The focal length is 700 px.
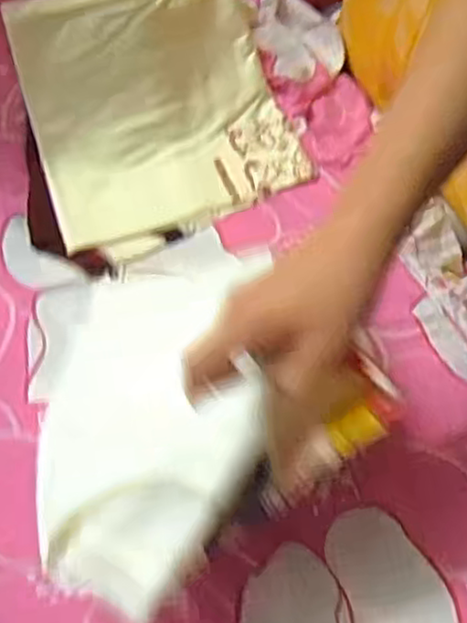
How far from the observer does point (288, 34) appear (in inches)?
32.36

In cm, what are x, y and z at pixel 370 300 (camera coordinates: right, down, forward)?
(7.7, -0.7, 39.0)

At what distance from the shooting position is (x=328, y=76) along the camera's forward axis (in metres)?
0.775

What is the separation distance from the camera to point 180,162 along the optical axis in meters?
0.716

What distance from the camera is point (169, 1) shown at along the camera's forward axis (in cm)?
66.2

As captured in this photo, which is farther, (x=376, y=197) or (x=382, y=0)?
(x=382, y=0)

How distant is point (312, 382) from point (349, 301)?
1.99 inches

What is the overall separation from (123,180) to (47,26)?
0.161 meters

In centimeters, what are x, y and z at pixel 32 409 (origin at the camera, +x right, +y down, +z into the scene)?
(-16.2, 7.8, 57.7)

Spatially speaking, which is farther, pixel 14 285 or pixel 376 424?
pixel 14 285

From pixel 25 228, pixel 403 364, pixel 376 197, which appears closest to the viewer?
pixel 376 197

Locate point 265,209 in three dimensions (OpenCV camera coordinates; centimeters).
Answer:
(3.2, -10.2, 69.0)

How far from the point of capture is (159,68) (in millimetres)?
686

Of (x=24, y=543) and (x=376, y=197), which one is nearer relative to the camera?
(x=376, y=197)

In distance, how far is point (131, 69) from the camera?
67.8 cm

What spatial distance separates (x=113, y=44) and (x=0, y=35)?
0.105 m

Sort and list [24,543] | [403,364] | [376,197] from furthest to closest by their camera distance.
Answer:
[403,364], [24,543], [376,197]

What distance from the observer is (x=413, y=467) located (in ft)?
1.788

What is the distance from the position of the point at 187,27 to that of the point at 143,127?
109 millimetres

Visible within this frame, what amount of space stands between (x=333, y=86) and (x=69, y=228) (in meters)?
0.346

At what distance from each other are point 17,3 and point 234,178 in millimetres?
260

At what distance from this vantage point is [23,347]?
60.3 centimetres

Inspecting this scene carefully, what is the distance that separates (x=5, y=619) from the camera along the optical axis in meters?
0.499
